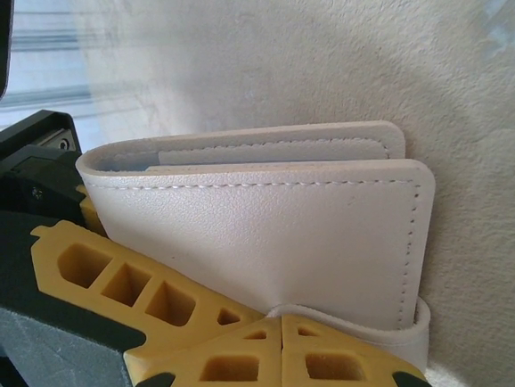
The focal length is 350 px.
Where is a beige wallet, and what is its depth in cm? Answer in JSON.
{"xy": [304, 219], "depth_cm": 7.3}
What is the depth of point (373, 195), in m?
0.070
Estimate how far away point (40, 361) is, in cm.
8.3
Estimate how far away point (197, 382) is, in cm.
6.1
